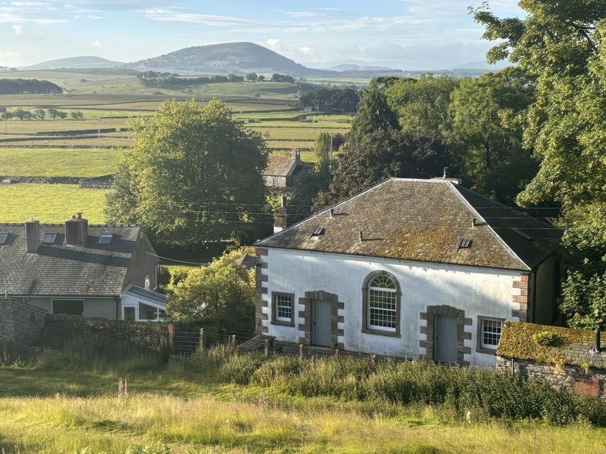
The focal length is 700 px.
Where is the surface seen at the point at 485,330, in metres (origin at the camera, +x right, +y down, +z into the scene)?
(6.82, 3.89, 26.28)

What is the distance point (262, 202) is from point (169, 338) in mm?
37582

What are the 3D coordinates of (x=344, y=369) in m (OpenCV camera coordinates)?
(1.43, 4.87, 23.89)

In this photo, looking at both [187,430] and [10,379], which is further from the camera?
[10,379]

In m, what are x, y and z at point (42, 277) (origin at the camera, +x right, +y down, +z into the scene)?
(-13.86, 2.69, 37.38)

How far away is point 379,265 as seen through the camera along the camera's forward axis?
27703 mm

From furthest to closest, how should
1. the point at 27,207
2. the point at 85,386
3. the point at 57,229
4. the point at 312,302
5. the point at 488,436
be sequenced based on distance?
the point at 27,207 > the point at 57,229 > the point at 312,302 > the point at 85,386 > the point at 488,436

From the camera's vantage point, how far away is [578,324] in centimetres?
2575

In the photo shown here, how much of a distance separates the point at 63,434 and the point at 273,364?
9225mm

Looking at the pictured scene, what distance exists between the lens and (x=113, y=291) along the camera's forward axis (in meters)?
36.8

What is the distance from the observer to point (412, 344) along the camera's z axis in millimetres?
27391

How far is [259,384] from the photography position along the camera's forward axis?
2425 cm

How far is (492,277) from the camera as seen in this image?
84.6ft

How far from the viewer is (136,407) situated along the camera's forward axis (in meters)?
19.7

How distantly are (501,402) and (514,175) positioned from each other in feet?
102

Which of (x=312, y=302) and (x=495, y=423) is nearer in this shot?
(x=495, y=423)

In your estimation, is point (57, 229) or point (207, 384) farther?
point (57, 229)

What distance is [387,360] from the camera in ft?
83.6

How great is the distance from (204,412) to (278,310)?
11.4 m

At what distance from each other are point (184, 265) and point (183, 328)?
2647 cm

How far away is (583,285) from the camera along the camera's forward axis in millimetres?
26203

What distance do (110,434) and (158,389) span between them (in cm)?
706

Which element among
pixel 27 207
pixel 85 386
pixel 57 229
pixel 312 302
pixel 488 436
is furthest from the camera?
pixel 27 207
